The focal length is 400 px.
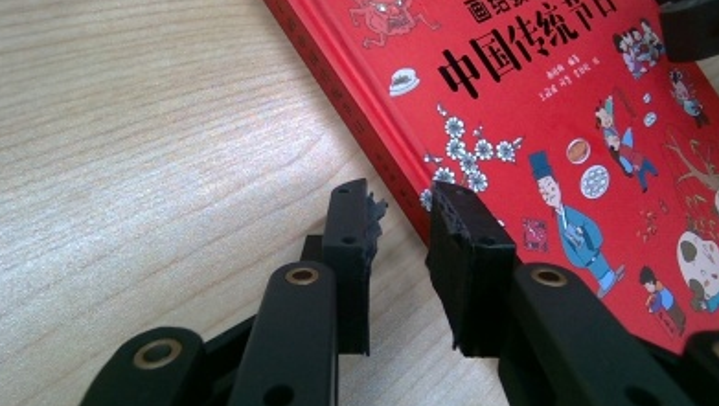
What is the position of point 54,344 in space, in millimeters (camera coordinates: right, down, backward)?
(-63, 29, -81)

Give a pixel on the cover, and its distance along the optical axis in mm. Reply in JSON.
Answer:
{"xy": [539, 107], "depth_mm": 130}

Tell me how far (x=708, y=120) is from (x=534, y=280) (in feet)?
0.572

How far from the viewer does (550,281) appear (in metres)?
0.068

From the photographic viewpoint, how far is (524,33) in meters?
0.141

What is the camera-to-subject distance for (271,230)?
0.103m

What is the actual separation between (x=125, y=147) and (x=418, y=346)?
0.091m

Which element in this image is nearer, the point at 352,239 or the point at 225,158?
the point at 352,239

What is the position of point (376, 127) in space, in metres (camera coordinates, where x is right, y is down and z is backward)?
(0.005, -0.021, -0.111)

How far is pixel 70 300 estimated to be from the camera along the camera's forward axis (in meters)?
0.084

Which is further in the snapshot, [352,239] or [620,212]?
[620,212]

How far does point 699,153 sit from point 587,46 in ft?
0.227

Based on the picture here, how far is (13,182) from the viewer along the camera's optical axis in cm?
8.5

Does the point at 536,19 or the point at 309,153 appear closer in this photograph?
the point at 309,153

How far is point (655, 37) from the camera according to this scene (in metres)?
0.179

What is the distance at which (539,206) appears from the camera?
4.55 inches

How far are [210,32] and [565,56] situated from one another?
0.402 feet

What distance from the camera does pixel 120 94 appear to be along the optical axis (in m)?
0.098
